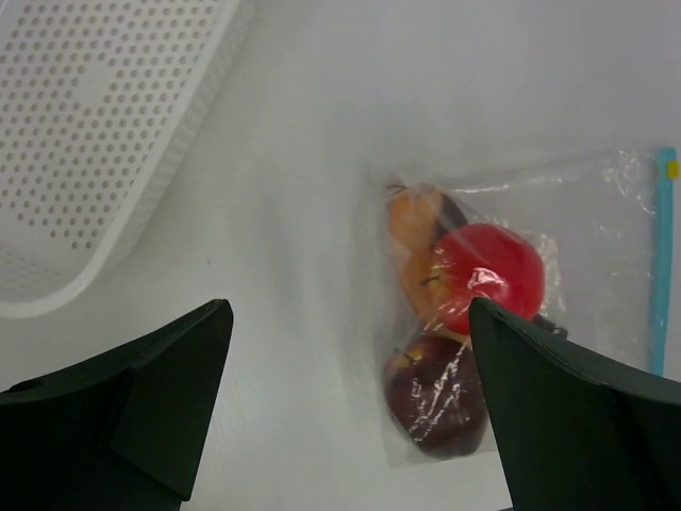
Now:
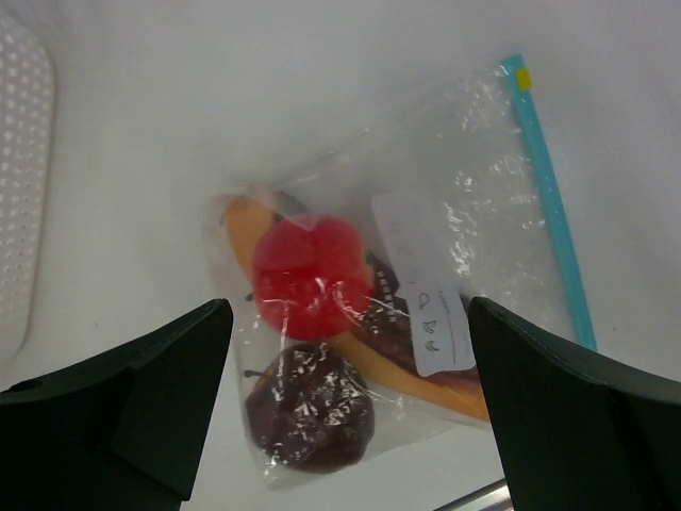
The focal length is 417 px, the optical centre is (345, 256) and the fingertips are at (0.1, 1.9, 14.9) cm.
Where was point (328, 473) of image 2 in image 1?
[443, 458]
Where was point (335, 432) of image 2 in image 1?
[450, 419]
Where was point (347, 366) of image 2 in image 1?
[474, 360]
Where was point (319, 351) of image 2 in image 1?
[462, 344]
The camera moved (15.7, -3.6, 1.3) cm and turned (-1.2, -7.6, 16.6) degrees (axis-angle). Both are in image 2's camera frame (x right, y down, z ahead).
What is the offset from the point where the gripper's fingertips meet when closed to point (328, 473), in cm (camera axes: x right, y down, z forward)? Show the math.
In image 1: (443, 458)
Lens distortion: small
With the camera's turn undone = (443, 458) rotated by (1.2, 7.6, -16.6) degrees = (557, 411)
Parallax in x = 557 - 328 = 229 px
Pixels from centre = 557 - 345 = 212 px
Depth = (focal length * move right - pixels from centre * move ahead) / parallax = (417 * 15.7 - 212 * 1.3) / 229 = (6546.9 - 275.6) / 229 = 6271.3 / 229 = 27.4 cm
Right of the camera ≈ -1.2 cm
Down from the camera ≈ 14.4 cm
Offset = (right, down, depth) - fingertips = (-1.2, 14.4, 27.4) - (0.1, 1.9, 14.9) = (-1.3, 12.5, 12.5) cm
Is that point where the fingertips would close? no
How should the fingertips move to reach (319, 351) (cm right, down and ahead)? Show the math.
In image 1: (462, 344)
Lens distortion: small
With the camera's turn undone = (462, 344) rotated by (1.2, 7.6, -16.6) degrees = (544, 292)
Parallax in x = 544 - 319 = 225 px
Pixels from centre = 544 - 345 = 199 px
Depth = (focal length * move right - pixels from centre * move ahead) / parallax = (417 * 15.7 - 199 * 1.3) / 225 = (6546.9 - 258.7) / 225 = 6288.2 / 225 = 27.9 cm
Right of the camera = (x - centre x) * depth / focal length = (319 - 345) * 27.9 / 417 = -1.7 cm
Down from the camera = (y - centre y) * depth / focal length = (351 - 256) * 27.9 / 417 = 6.4 cm
Offset = (right, down, depth) - fingertips = (-1.7, 6.4, 27.9) - (0.1, 1.9, 14.9) = (-1.8, 4.5, 13.0) cm
Is that point where the fingertips would close? no
